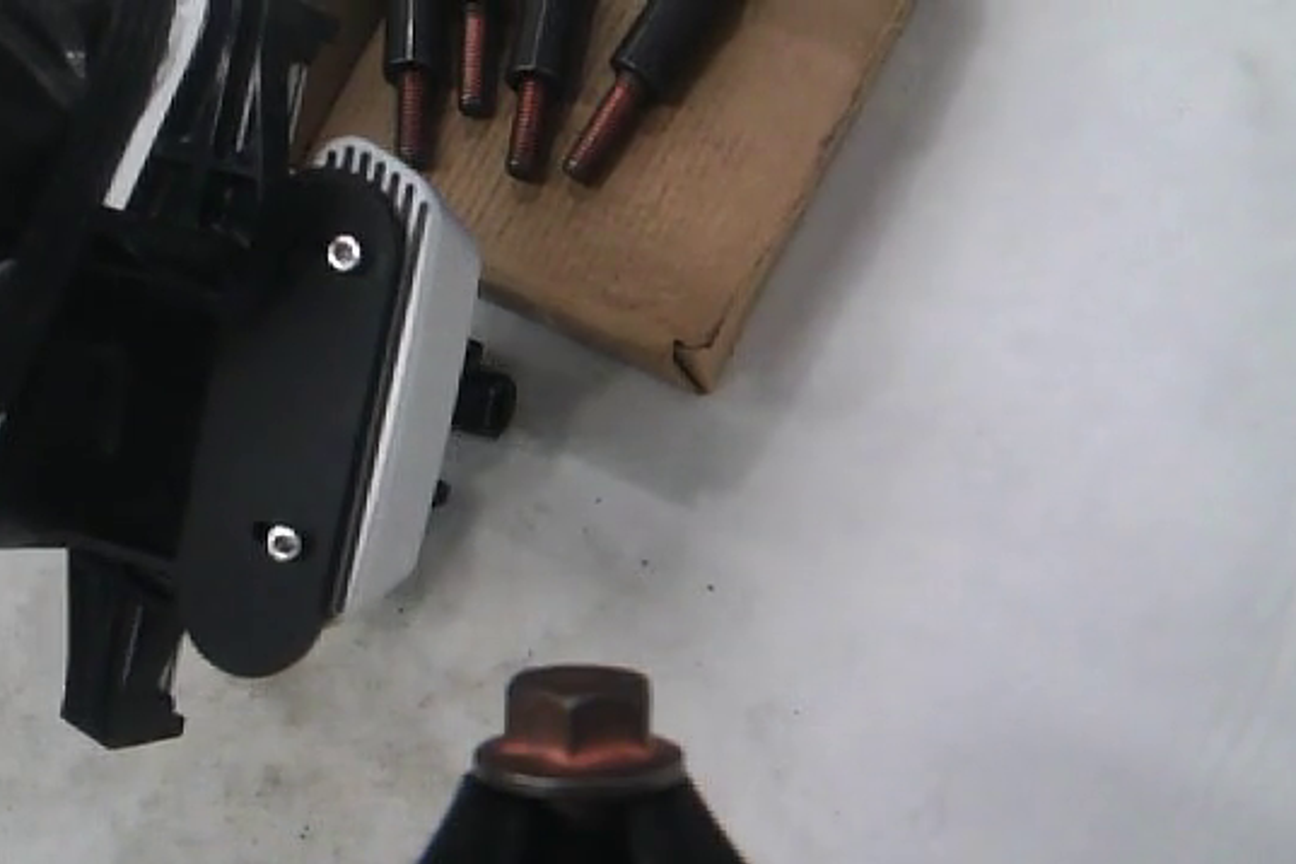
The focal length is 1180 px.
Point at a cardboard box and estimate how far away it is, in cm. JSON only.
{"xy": [650, 264], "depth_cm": 32.7}
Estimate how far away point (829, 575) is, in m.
0.30
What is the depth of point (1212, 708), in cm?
27.3
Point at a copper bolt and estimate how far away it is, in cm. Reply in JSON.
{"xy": [621, 109], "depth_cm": 32.6}
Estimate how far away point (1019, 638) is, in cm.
28.6
